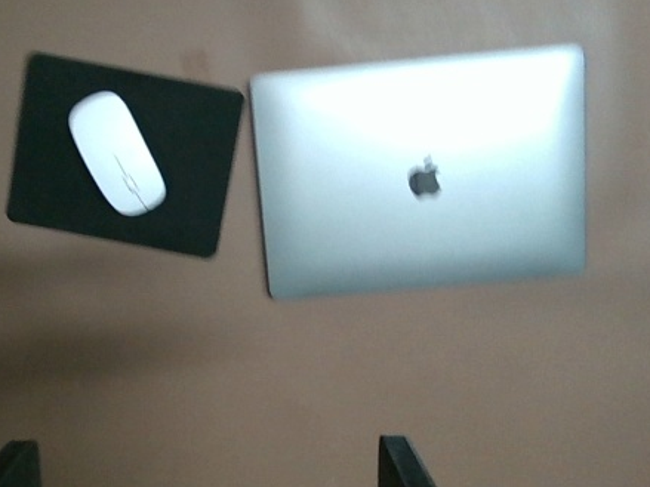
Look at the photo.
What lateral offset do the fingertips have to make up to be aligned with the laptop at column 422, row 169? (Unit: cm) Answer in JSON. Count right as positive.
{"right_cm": 17.1}

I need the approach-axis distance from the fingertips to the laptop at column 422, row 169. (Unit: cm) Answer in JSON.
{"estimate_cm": 37.7}

